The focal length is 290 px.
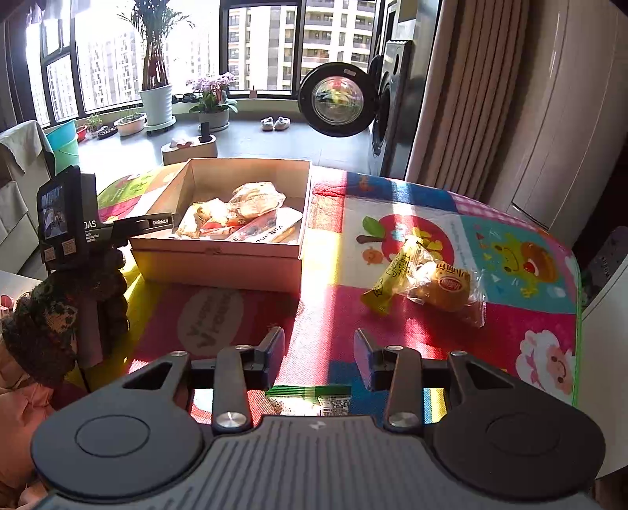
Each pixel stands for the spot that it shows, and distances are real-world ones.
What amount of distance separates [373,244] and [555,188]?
0.61 metres

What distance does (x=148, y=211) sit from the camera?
310mm

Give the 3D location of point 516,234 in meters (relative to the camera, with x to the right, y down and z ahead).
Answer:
(0.354, -0.053, 0.443)

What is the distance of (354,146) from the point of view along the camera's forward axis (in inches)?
79.88

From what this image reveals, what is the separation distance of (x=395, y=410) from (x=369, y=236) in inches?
14.19

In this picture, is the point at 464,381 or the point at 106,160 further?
the point at 106,160

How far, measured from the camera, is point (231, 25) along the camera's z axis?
185.6cm

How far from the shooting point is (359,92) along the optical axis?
5.099ft

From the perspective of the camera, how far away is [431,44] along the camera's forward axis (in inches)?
26.76

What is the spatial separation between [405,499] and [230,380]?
54mm

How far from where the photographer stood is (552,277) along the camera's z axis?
1.251 ft

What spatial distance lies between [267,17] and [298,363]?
272.7 cm

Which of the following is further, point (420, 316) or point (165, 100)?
point (165, 100)

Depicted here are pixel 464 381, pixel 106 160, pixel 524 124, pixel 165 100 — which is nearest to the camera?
pixel 464 381

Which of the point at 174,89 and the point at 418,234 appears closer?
the point at 418,234

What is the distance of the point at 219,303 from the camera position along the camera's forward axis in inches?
11.94

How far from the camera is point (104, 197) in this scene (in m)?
0.55

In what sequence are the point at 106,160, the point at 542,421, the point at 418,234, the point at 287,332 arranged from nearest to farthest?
the point at 542,421 < the point at 287,332 < the point at 418,234 < the point at 106,160

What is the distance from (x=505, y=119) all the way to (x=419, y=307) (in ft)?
2.58

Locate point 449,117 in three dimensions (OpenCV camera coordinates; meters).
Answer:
(0.388, -0.441, 0.742)

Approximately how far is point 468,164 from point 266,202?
29.95 inches

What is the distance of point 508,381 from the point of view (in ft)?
0.22

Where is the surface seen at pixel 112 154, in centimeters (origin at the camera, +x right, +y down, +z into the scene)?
(-167.8, -88.6, 182.8)
